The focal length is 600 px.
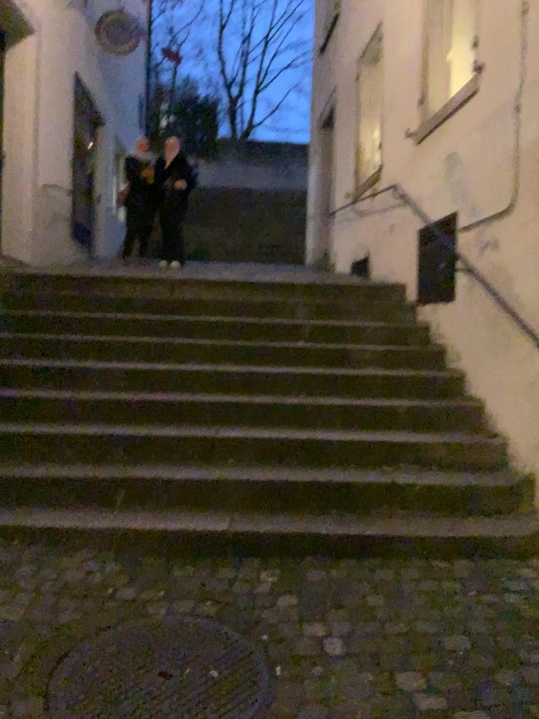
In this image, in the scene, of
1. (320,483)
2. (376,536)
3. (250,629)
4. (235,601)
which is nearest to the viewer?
(250,629)

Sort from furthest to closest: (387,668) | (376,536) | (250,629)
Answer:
(376,536), (250,629), (387,668)

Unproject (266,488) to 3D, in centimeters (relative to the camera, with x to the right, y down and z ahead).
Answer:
(-1, 75, 326)

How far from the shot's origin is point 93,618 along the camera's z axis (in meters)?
2.29

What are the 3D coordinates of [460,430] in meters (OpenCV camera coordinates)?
(1.19, 0.48, 3.70)

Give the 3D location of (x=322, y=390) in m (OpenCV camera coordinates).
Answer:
(0.36, 0.26, 4.00)

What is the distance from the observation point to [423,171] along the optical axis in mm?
4719

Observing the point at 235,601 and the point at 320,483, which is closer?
the point at 235,601

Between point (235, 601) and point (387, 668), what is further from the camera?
point (235, 601)

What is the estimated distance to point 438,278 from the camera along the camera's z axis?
4344mm

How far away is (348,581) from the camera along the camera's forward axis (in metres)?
2.59

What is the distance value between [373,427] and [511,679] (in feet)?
6.17

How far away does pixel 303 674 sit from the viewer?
2000 mm

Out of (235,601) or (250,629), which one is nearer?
(250,629)

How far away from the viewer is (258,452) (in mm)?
3533

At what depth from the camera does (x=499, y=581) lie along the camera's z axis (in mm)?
2562

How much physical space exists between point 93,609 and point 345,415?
192 cm

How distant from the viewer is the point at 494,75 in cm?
357

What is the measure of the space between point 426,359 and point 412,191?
1.51 meters

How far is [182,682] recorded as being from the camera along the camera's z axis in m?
1.95

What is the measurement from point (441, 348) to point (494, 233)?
3.43 feet

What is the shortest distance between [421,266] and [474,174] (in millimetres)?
1029

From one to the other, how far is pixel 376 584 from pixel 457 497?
832mm
